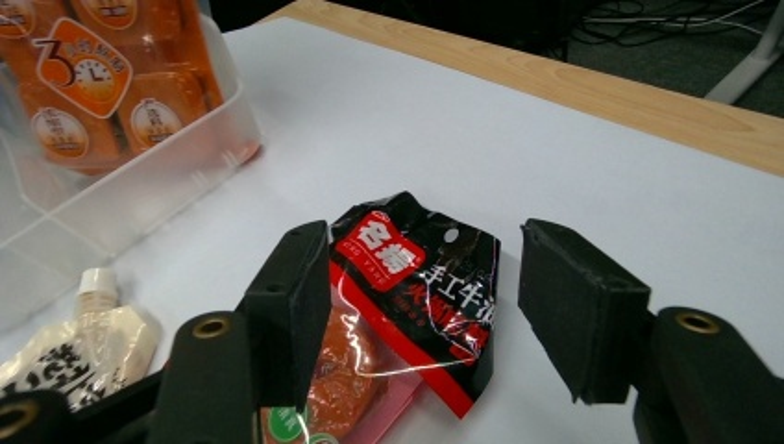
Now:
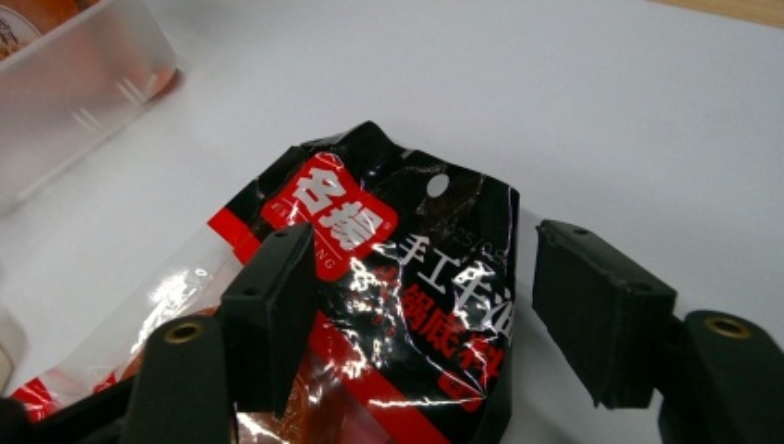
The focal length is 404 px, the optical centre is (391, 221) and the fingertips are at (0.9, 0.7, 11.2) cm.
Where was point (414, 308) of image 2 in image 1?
[435, 309]
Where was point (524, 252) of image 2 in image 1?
[503, 276]
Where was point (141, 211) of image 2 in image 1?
[238, 244]
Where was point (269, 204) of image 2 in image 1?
[341, 242]
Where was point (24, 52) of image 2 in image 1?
[173, 137]
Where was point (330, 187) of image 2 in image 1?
[381, 233]
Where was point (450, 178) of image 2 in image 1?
[459, 231]
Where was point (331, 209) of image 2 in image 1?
[382, 248]
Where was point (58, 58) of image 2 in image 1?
[191, 139]
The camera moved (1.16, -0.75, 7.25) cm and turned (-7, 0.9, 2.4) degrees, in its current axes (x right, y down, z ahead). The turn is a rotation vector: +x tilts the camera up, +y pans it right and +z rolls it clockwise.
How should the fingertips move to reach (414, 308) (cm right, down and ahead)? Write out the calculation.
In image 1: (435, 309)
Lens distortion: small
Without the rotation = (435, 309) rotated by (7, -0.9, -2.4) degrees = (430, 257)
Shift in y = 257 - 308 = -51 px
Pixels from centre = 257 - 221 = 36 px
Depth = (focal length * move down - pixels from centre * move ahead) / shift = (404 * (-0.75) - 36 * 7.25) / (-51) = (-303 - 261) / (-51) = -564 / (-51) = 11.1 cm
Right of the camera = (x - centre x) * depth / focal length = (414 - 391) * 11.1 / 404 = 0.6 cm
Down from the camera = (y - centre y) * depth / focal length = (308 - 221) * 11.1 / 404 = 2.4 cm
From the fingertips = (right, down, depth) - fingertips = (0.6, 2.4, 11.1) - (0.9, 0.7, 11.2) = (-0.3, 1.7, -0.1) cm
Between the fingers? maybe
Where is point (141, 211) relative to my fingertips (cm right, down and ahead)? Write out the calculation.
In image 1: (238, 244)
Lens distortion: small
Without the rotation = (238, 244) rotated by (7, -0.9, -2.4) degrees = (231, 201)
Shift in x = 231 - 141 = 90 px
Pixels from centre = 231 - 391 = -160 px
Depth = (focal length * move right - pixels from centre * move ahead) / shift = (404 * 1.16 - (-160) * 7.25) / 90 = (468.64 - (-1160)) / 90 = 1628.64 / 90 = 18.1 cm
Right of the camera = (x - centre x) * depth / focal length = (141 - 391) * 18.1 / 404 = -11.2 cm
Down from the camera = (y - centre y) * depth / focal length = (211 - 221) * 18.1 / 404 = -0.4 cm
From the fingertips = (right, down, depth) - fingertips = (-11.2, -0.4, 18.1) - (0.9, 0.7, 11.2) = (-12.1, -1.1, 6.9) cm
Between the fingers? no
